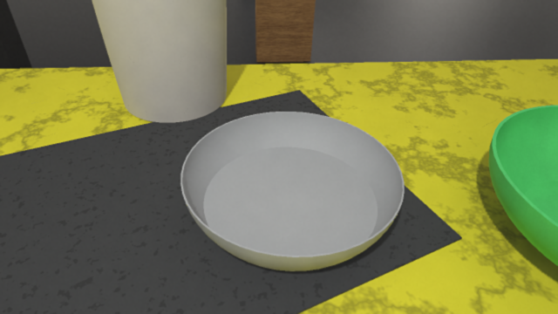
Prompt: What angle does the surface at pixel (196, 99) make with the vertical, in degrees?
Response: 4 degrees

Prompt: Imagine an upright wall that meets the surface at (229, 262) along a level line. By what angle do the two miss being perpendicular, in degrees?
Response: 0 degrees

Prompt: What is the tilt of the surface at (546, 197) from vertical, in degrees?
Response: 90 degrees

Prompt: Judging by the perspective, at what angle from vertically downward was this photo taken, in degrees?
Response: 52 degrees

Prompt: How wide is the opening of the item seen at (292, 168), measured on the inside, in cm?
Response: 14.6 cm

